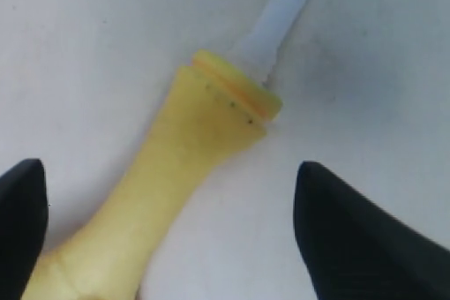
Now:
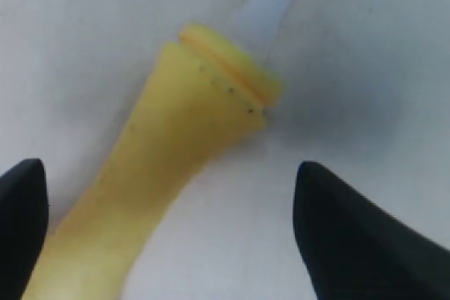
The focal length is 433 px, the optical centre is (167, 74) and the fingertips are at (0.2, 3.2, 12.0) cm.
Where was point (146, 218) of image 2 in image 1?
[164, 216]
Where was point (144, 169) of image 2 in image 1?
[160, 171]
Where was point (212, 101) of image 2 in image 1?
[216, 114]
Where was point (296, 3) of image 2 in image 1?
[298, 26]
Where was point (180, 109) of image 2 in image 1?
[191, 119]
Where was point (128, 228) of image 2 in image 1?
[147, 222]
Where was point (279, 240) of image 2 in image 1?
[283, 237]
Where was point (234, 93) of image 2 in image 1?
[235, 106]
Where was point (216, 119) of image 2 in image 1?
[220, 129]
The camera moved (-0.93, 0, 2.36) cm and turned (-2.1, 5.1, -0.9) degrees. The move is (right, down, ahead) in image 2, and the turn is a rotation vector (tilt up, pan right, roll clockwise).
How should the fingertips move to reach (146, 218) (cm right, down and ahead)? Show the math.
Match in image 1: (164, 216)
Lens distortion: small
With the camera's turn undone = (164, 216) rotated by (2.1, -5.1, 0.9) degrees = (123, 199)
Parallax in x = 123 - 146 = -23 px
Pixels from centre = 123 - 167 = -44 px
Depth = (focal length × move right - pixels from centre × move ahead) / parallax = (433 × (-0.93) - (-44) × 2.36) / (-23) = (-402.69 - (-103.84)) / (-23) = -298.85 / (-23) = 13.0 cm
Right of the camera = (x - centre x) × depth / focal length = (146 - 167) × 13.0 / 433 = -0.6 cm
Down from the camera = (y - centre y) × depth / focal length = (218 - 74) × 13.0 / 433 = 4.3 cm
Offset = (right, down, depth) - fingertips = (-0.6, 4.3, 13.0) - (0.2, 3.2, 12.0) = (-0.8, 1.1, 1.0) cm
Between the fingers? maybe
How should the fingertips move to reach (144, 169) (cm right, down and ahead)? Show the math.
Match in image 1: (160, 171)
Lens distortion: small
With the camera's turn undone = (160, 171) rotated by (2.1, -5.1, 0.9) degrees = (120, 155)
Parallax in x = 120 - 144 = -24 px
Pixels from centre = 120 - 167 = -47 px
Depth = (focal length × move right - pixels from centre × move ahead) / parallax = (433 × (-0.93) - (-47) × 2.36) / (-24) = (-402.69 - (-110.92)) / (-24) = -291.77 / (-24) = 12.2 cm
Right of the camera = (x - centre x) × depth / focal length = (144 - 167) × 12.2 / 433 = -0.6 cm
Down from the camera = (y - centre y) × depth / focal length = (169 - 74) × 12.2 / 433 = 2.7 cm
Offset = (right, down, depth) - fingertips = (-0.6, 2.7, 12.2) - (0.2, 3.2, 12.0) = (-0.8, -0.5, 0.2) cm
Between the fingers? yes
